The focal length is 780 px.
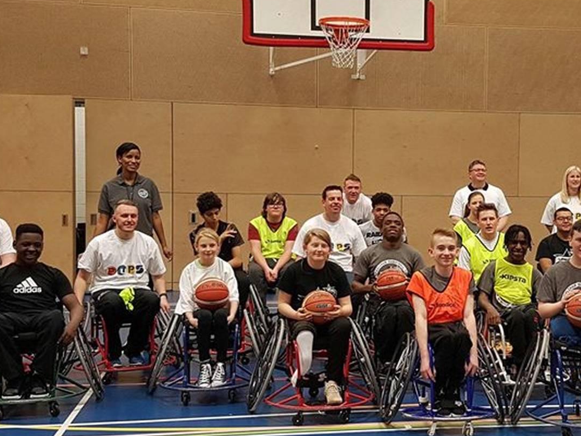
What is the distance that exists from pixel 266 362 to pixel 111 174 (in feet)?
17.6

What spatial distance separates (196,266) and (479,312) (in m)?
1.96

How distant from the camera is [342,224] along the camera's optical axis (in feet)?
19.7

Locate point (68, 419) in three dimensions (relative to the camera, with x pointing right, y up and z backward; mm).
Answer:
(-1282, -1163, -4545)

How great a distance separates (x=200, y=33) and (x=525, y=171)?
177 inches

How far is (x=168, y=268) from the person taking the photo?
9562 mm

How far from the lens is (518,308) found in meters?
5.04

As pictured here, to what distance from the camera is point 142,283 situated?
17.7 feet

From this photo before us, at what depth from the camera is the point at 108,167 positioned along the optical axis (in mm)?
9462

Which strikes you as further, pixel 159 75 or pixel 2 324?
pixel 159 75

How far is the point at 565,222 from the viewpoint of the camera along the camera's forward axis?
5.72 m

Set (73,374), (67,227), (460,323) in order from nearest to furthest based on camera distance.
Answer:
(460,323)
(73,374)
(67,227)

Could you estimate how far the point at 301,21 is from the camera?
26.1ft

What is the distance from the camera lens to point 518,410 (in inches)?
169

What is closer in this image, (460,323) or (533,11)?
(460,323)

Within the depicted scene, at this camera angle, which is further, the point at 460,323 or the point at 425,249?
the point at 425,249

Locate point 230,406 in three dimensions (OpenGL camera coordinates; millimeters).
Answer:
(-367, -1162, -4833)

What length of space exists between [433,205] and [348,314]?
5544mm

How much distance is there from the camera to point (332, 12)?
7966 mm

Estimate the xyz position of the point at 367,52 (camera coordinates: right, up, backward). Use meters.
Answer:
(0.96, 2.06, -9.59)

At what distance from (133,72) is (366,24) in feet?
9.89

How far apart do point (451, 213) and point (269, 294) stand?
2.91 m

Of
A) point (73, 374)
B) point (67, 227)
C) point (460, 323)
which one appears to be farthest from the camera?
point (67, 227)
